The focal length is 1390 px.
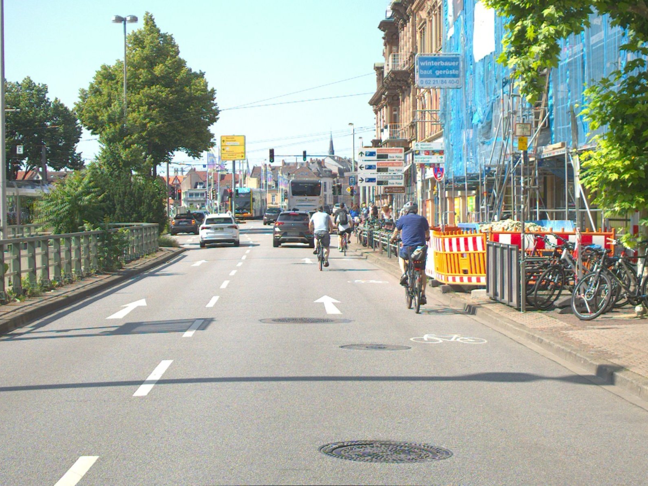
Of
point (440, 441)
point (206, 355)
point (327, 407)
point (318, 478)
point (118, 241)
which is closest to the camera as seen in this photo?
point (318, 478)

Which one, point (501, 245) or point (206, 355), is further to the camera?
point (501, 245)

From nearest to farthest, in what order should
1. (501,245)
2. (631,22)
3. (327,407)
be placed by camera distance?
1. (327,407)
2. (631,22)
3. (501,245)

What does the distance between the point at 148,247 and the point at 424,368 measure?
106 ft

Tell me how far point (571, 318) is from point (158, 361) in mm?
6778

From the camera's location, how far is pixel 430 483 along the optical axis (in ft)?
26.3

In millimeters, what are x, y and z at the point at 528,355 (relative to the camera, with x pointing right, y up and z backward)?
(2264, -1236, -15394)

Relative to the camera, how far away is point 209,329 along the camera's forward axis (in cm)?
1883

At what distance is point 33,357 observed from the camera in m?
15.6

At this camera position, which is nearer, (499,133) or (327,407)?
(327,407)

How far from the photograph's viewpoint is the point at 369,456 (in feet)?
29.2

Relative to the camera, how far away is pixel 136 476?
818 cm

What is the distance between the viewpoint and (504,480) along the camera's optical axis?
8.12 m

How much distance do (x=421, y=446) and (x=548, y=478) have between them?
1.25m

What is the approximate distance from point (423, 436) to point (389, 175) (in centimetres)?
5351

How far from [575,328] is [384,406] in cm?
698

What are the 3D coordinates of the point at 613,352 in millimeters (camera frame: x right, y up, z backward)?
(3034, -1136, -14572)

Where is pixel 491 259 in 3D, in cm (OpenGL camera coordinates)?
(295, -30, -2453)

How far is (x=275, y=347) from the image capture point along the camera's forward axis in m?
15.9

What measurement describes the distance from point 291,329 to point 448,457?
969cm

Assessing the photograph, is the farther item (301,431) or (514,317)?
(514,317)

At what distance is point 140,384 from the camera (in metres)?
12.6

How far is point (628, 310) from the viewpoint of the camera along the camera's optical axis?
790 inches
